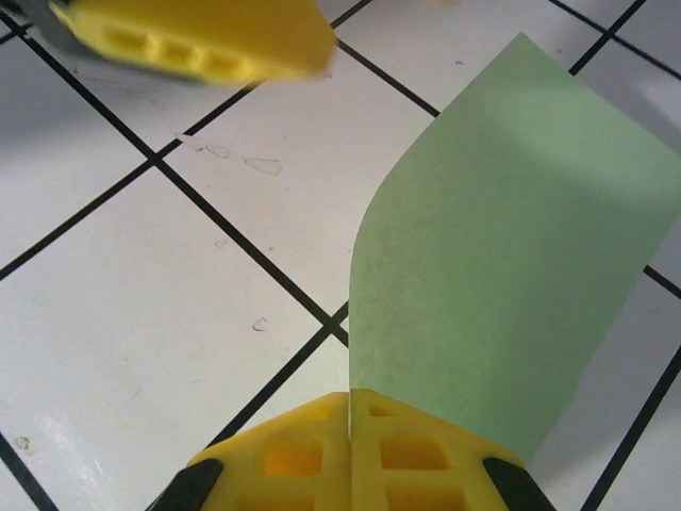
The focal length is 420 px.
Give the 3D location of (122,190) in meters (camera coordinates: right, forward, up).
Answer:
(-0.087, 0.167, 0.028)

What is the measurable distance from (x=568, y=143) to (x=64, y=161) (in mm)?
212

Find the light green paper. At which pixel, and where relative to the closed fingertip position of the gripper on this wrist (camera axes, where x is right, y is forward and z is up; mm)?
[511,246], offset (64, 68, 40)

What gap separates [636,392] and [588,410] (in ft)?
0.064

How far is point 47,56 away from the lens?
0.190 meters

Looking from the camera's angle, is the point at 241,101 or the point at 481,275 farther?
the point at 241,101

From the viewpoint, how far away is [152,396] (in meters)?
0.140

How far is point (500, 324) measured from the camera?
0.495 feet

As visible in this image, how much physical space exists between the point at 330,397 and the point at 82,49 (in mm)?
202

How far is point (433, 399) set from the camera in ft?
0.463

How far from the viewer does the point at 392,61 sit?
0.642ft

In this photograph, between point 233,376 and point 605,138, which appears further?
point 605,138

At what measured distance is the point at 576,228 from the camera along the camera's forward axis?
16.6 centimetres

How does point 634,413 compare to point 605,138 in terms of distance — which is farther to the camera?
point 605,138

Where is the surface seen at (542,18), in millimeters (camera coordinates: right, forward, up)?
(102, 209, 121)

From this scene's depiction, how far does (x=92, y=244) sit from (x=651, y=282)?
21.5 cm

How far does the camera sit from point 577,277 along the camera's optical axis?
0.521 feet

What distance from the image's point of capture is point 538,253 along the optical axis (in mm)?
161
